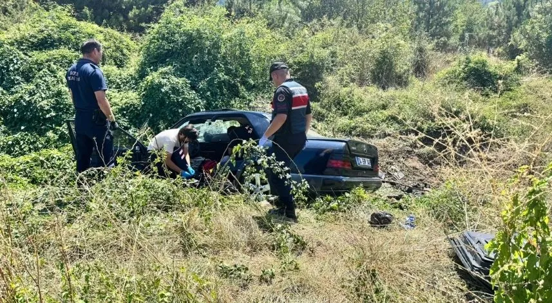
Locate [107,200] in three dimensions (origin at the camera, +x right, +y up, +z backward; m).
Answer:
(-1.53, -0.44, -3.94)

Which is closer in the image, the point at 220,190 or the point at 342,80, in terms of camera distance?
the point at 220,190

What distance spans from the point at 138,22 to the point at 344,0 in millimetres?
12995

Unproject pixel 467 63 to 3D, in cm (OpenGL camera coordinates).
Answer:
(701, 322, -1588)

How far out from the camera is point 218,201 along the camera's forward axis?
436 cm

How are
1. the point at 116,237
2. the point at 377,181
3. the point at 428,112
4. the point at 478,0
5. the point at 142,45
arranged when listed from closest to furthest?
the point at 116,237 < the point at 377,181 < the point at 428,112 < the point at 142,45 < the point at 478,0

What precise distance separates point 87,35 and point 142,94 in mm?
4560

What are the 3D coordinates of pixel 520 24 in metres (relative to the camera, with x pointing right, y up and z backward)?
(16.21, 8.41, -28.78)

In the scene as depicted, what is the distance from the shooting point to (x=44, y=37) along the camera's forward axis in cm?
1230

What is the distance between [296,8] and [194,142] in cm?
2628

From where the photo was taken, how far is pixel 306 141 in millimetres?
5387

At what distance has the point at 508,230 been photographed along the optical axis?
216 cm

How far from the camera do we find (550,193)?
4.17 metres

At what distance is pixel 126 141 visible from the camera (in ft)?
18.7

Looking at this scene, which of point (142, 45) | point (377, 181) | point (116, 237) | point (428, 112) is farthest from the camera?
point (142, 45)

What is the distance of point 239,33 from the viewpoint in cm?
1263

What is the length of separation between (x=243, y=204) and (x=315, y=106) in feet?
30.3

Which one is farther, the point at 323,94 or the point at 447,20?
the point at 447,20

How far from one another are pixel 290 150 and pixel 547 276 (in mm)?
3228

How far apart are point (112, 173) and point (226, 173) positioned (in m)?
1.13

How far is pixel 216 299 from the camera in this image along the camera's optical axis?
272cm

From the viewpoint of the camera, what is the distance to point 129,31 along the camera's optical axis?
2594cm
